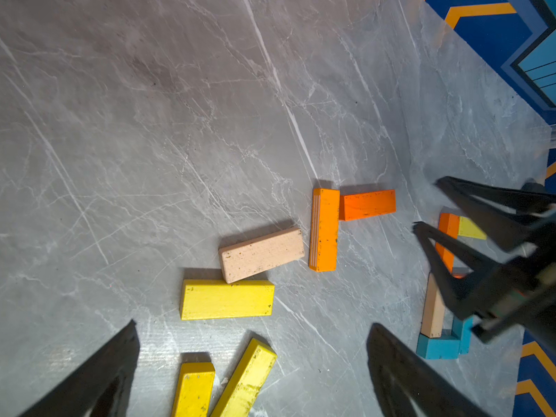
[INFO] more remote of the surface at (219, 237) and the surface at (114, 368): surface at (219, 237)
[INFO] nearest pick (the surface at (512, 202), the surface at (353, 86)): surface at (512, 202)
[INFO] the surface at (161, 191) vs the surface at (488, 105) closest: surface at (161, 191)
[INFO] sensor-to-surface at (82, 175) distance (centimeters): 16.5
